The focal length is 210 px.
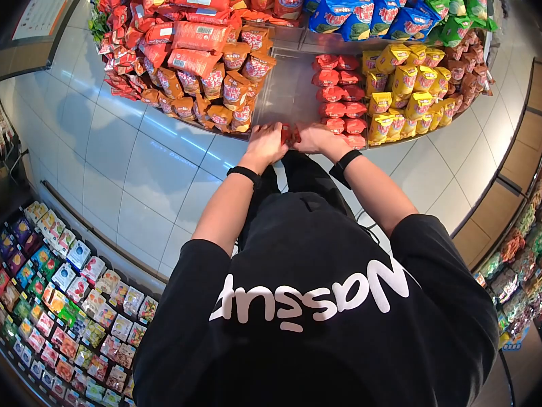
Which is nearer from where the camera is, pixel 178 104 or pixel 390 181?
pixel 390 181

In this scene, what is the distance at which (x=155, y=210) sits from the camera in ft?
5.458

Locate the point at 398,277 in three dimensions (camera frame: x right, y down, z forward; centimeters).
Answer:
(15.3, 8.9, 20.6)

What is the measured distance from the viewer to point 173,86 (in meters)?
0.389

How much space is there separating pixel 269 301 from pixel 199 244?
0.456 ft

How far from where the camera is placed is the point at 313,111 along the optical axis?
700 millimetres

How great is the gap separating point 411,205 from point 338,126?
31.3 cm

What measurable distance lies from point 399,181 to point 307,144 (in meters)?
1.372

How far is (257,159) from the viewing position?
45.1 cm

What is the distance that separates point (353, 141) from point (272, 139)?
23.3 cm

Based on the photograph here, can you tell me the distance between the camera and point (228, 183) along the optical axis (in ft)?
1.256

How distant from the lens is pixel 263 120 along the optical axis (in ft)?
2.281

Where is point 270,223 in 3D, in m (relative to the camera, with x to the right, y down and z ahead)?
(-0.002, 0.046, 0.492)

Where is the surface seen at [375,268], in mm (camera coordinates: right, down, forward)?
(134, 84, 235)

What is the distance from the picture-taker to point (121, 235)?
1834 mm

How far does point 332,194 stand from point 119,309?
2238mm

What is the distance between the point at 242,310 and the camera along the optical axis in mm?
220

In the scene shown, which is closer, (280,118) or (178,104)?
(178,104)

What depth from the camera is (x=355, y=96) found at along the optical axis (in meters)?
0.483

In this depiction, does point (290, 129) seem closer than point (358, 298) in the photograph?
No

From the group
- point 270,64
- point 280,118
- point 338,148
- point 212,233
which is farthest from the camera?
point 280,118

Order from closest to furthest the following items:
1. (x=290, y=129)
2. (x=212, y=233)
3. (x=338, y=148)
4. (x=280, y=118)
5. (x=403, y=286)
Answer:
(x=403, y=286) < (x=212, y=233) < (x=338, y=148) < (x=290, y=129) < (x=280, y=118)

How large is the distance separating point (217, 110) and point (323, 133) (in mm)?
258
